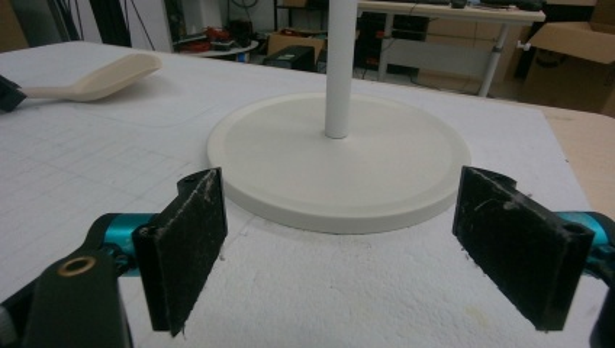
Out of the surface at (190, 83) and the surface at (52, 132), which is closer in?
(A) the surface at (190, 83)
(B) the surface at (52, 132)
=> (B)
In this picture, how far from the camera is the surface at (518, 50)?
(A) 99.8 cm
(B) 205.5 cm
(C) 48.5 cm
(D) 423.2 cm
=> (B)
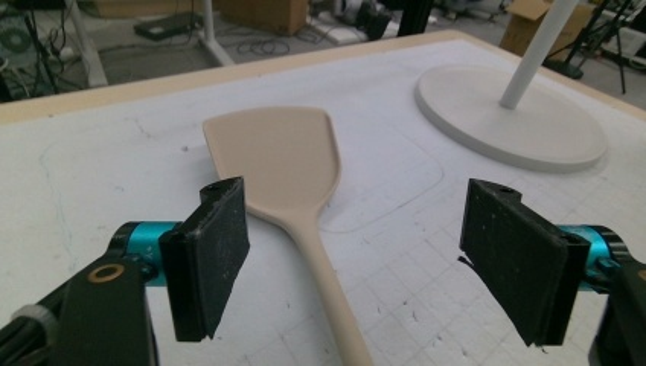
Out of the surface at (454, 43) and the surface at (212, 77), which is closer in?
(A) the surface at (212, 77)
(B) the surface at (454, 43)
=> (A)
In this picture, how far from the camera is the surface at (622, 52)?
(A) 254.5 cm
(B) 359.6 cm
=> (A)
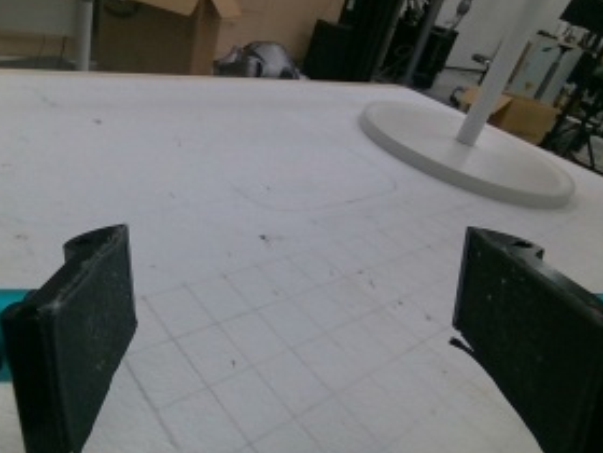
Out of the surface at (371, 294) and the surface at (214, 167), which is closer in?
(A) the surface at (214, 167)
(B) the surface at (371, 294)
=> (B)
In this picture, how far from the camera is the surface at (377, 115)?
(A) 31.2 cm
(B) 49.0 cm
=> (B)
